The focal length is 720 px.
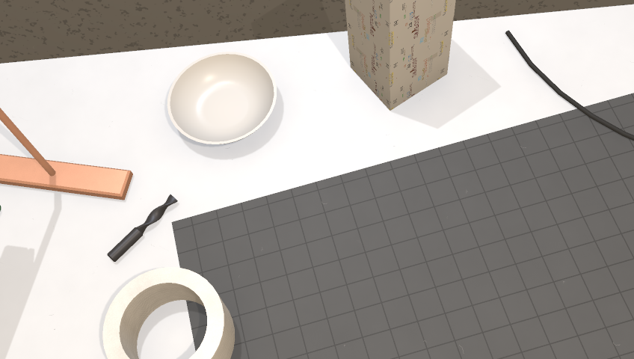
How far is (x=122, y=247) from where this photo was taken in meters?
0.694

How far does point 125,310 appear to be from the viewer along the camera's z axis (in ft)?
2.048

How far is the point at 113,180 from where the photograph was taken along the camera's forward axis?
72.7cm

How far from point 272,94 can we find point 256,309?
0.732 feet

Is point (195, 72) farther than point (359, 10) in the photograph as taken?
Yes

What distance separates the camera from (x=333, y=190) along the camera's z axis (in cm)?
71.2

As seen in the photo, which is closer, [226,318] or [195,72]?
[226,318]

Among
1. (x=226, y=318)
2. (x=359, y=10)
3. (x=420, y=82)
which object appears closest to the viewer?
(x=226, y=318)

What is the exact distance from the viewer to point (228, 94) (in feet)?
2.537

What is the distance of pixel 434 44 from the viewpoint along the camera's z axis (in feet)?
2.296

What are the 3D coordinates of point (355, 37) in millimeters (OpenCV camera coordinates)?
(38, -141, 716)

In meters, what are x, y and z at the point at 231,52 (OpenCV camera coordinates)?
(-0.092, -0.136, 0.772)

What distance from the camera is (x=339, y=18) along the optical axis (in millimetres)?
1227

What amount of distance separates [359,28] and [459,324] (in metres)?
0.291

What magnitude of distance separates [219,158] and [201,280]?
6.20 inches

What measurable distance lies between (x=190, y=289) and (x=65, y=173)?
0.687 ft

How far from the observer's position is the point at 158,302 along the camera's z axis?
26.13 inches

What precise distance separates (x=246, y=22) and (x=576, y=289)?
77.2 centimetres

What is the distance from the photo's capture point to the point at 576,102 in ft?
2.385

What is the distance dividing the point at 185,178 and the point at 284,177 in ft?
0.333

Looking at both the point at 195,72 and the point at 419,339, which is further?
the point at 195,72

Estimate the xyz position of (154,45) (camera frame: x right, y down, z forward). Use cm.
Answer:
(-28.6, -23.5, 127.0)

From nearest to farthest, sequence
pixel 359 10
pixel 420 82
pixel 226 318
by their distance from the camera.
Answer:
pixel 226 318 < pixel 359 10 < pixel 420 82
